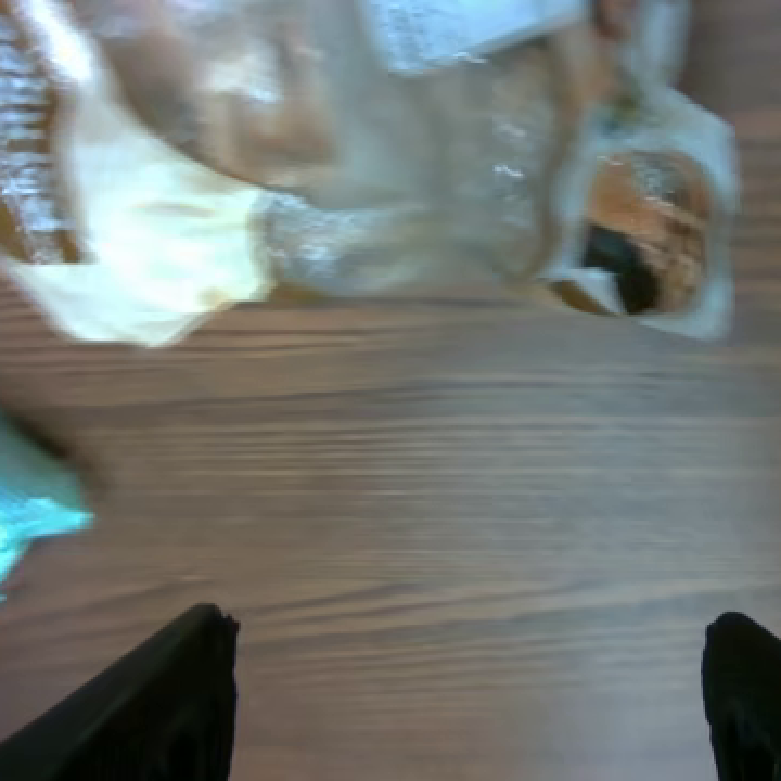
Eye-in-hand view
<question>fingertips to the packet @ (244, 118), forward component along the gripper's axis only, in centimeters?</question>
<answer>10.9 centimeters from the fingertips.</answer>
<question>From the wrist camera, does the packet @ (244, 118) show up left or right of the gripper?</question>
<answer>I'm going with left.</answer>
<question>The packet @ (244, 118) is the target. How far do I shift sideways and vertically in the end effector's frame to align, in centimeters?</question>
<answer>It's 5.9 centimeters left and 6.0 centimeters up.</answer>
